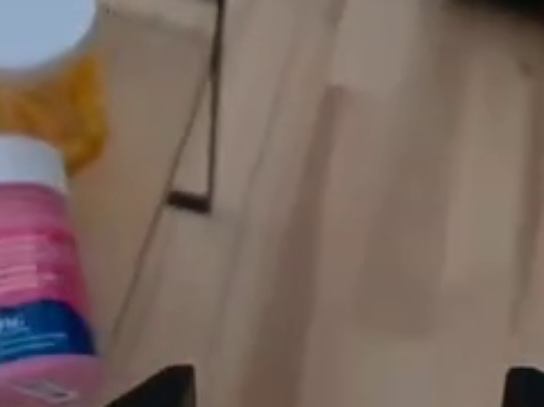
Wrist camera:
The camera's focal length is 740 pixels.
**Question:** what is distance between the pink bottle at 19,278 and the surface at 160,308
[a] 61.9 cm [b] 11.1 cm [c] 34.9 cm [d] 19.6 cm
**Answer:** [d]

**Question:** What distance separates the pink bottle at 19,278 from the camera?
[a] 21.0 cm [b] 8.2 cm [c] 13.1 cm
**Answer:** [a]

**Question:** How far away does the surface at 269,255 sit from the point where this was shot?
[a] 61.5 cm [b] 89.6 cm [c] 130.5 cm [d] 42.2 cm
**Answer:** [d]

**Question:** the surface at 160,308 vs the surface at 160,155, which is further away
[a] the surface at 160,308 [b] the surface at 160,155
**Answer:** [a]

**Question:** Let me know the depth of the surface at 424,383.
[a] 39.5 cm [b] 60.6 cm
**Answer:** [a]

